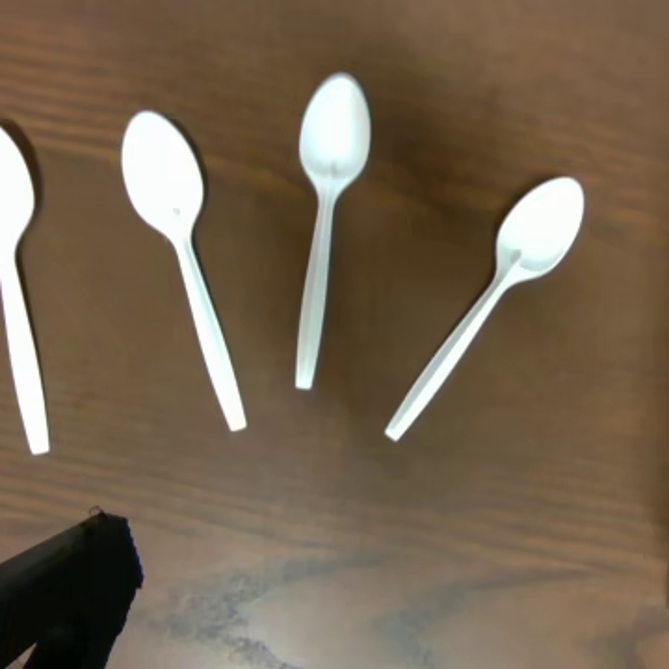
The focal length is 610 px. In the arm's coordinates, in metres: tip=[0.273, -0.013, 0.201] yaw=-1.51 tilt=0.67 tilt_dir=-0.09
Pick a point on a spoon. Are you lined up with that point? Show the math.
Spoon: pixel (543, 222)
Where the gripper would land if lowered straight down: (353, 490)
Offset right in the picture ≈ 0.099 m
Offset up in the picture ≈ 0.143 m
Picture right, in the arm's axes = (cos(yaw), sin(yaw)) = (cos(-1.51), sin(-1.51)) = (0.061, -0.998)
Picture up, in the arm's axes = (-sin(yaw), cos(yaw)) = (0.998, 0.061)
Move = offset right × picture right + offset up × picture up = 0.099 × (0.061, -0.998) + 0.143 × (0.998, 0.061) = (0.149, -0.090) m
New position = tip + move = (0.273, -0.013) + (0.149, -0.090) = (0.422, -0.103) m
Length of the move = √(0.149² + (-0.090)²) = 0.174 m
Lined up (within 0.02 m)? 0.174 ≥ 0.02, so no
